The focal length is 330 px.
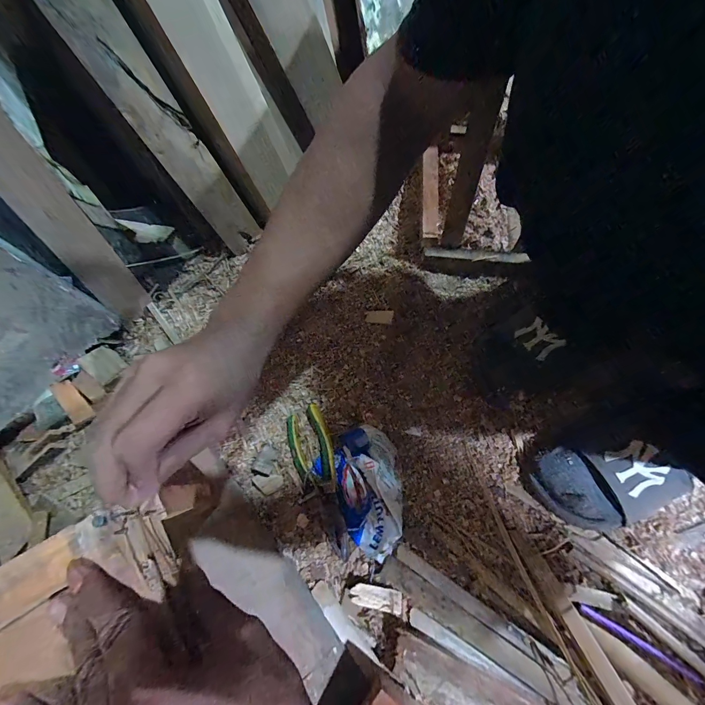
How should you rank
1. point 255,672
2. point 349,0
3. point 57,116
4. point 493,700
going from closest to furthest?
point 255,672, point 493,700, point 57,116, point 349,0

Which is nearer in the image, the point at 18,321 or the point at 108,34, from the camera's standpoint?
the point at 108,34

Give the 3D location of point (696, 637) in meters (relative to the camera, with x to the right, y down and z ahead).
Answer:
(0.351, 0.291, 0.335)

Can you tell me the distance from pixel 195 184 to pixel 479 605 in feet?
1.965

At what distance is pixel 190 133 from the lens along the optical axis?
1.271 ft

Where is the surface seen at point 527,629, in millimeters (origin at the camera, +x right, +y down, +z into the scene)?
(184, 292, 346)

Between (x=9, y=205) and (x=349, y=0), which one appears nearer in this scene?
(x=9, y=205)

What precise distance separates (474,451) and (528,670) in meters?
0.213

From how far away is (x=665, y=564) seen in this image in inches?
14.59

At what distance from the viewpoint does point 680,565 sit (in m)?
0.370

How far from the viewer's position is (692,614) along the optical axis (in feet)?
1.129

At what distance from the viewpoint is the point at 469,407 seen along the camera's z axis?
0.435 metres

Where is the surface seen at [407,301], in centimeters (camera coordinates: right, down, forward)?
(7.9, -7.3, 47.4)

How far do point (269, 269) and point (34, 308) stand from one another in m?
0.326

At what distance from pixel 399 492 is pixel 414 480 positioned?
0.024 meters

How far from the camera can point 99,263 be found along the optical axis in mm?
434

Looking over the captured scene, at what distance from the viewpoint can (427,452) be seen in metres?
0.406

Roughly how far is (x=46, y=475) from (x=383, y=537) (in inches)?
16.60

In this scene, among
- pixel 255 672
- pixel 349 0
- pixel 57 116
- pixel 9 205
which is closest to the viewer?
pixel 255 672

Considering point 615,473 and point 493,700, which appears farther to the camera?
point 615,473

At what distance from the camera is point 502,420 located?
16.76 inches

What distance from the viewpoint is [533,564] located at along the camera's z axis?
36.8 centimetres

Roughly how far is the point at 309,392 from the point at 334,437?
0.071 metres
